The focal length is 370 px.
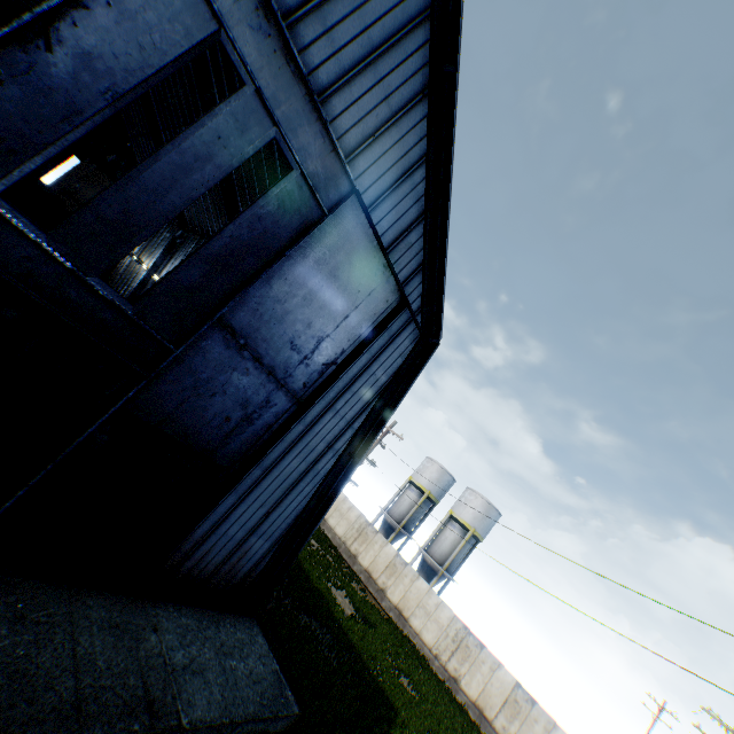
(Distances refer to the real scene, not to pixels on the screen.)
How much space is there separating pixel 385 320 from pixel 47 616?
32.2ft

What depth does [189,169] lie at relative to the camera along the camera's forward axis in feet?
21.1

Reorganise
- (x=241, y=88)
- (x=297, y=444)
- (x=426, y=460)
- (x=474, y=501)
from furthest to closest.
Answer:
(x=426, y=460), (x=474, y=501), (x=297, y=444), (x=241, y=88)

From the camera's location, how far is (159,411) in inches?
312

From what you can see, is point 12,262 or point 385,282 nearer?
point 12,262

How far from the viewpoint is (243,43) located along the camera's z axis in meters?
6.23

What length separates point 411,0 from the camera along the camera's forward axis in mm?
7906

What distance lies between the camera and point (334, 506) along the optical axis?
3528 centimetres

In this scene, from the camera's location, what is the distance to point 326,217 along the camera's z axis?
8.38m

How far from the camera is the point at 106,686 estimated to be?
262 inches

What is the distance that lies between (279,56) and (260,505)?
1074 cm

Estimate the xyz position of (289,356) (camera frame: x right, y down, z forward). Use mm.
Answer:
(-2001, -282, 9484)

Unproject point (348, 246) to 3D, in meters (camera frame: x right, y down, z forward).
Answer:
(-0.48, -3.07, 9.30)

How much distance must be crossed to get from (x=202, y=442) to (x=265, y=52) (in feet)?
26.4

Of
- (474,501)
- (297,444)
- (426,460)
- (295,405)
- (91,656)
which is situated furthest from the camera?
(426,460)

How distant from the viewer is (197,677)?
8406mm

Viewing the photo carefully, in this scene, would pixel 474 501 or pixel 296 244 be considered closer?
pixel 296 244

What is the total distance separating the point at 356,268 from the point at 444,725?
22.9 m

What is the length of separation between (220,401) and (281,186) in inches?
197

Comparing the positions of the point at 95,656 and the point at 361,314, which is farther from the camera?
the point at 361,314

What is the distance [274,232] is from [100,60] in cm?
351

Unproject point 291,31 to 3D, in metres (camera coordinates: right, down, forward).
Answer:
(-1.38, -6.17, 6.75)

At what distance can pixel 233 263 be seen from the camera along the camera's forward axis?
7.54 m
